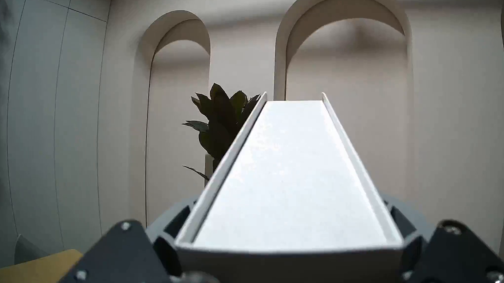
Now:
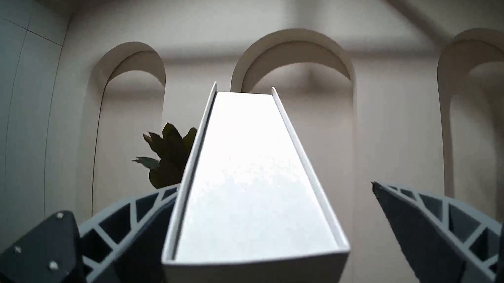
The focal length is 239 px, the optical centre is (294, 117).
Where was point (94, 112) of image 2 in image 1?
[144, 85]
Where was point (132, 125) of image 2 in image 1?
[180, 93]
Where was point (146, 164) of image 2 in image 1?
[196, 127]
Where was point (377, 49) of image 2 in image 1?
out of view
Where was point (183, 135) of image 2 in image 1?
[230, 96]
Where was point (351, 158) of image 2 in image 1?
[405, 120]
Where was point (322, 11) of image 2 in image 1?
out of view
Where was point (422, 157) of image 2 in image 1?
[485, 117]
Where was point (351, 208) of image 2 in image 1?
[404, 174]
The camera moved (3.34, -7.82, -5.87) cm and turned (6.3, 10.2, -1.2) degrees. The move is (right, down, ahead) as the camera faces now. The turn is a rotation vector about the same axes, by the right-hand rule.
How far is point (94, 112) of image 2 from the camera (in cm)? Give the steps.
Same point in image 1: (144, 85)
Lens distortion: too large to triangulate
Estimated depth ≈ 180.8 cm
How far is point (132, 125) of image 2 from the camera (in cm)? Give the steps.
Same point in image 1: (180, 93)
Lens distortion: too large to triangulate
Estimated depth ≈ 180.2 cm
